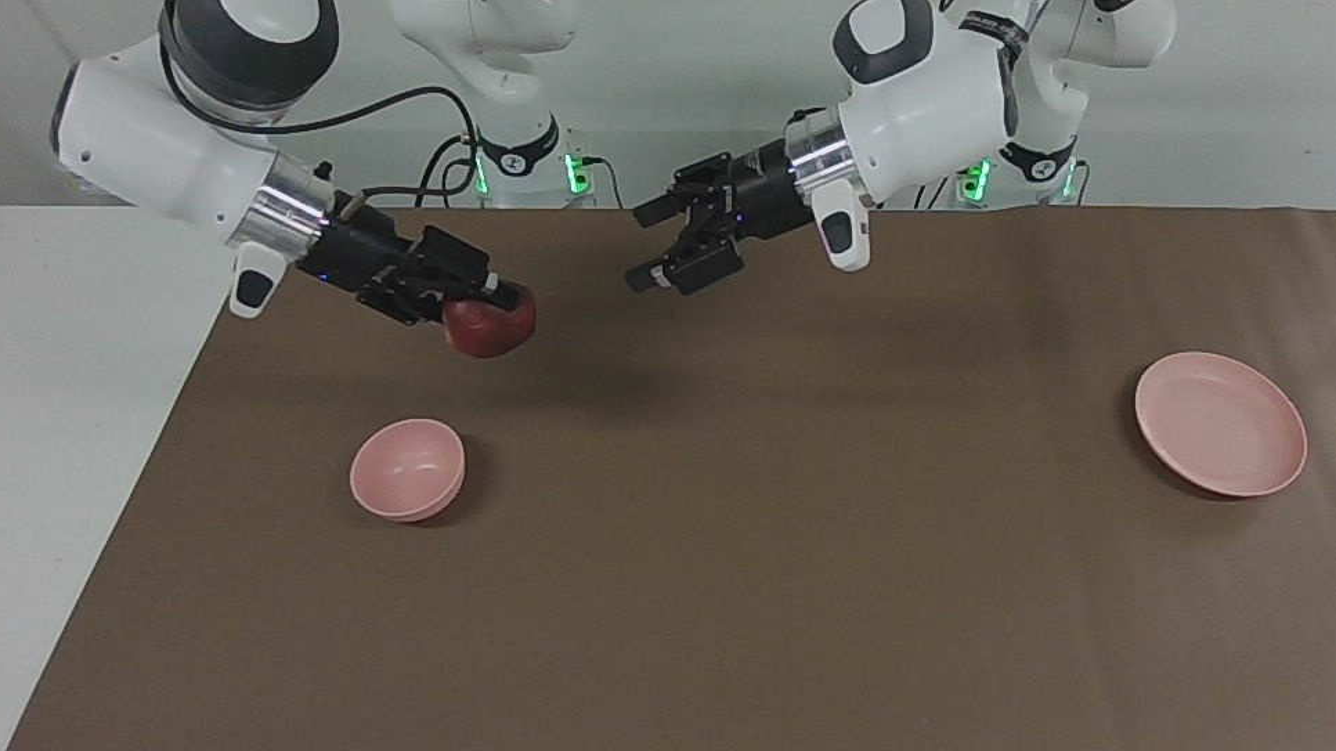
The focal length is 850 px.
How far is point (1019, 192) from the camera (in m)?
1.35
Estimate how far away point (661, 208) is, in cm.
77.5
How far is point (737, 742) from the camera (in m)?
0.81
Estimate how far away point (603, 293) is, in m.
1.15
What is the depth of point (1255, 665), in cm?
86.3
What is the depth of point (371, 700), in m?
0.83
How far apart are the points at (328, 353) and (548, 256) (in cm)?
30.7
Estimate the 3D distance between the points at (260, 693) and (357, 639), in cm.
9.6
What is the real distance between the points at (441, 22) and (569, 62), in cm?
68.3
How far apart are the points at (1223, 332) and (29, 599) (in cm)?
142.0
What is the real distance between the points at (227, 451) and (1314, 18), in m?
2.05
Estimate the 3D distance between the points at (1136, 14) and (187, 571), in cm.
128.8
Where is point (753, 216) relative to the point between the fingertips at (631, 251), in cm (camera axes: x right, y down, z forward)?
10.9, -2.0, -6.5
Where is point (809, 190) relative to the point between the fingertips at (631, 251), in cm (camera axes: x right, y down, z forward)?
15.4, -3.7, -8.5
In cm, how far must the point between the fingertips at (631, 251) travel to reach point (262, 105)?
29.8
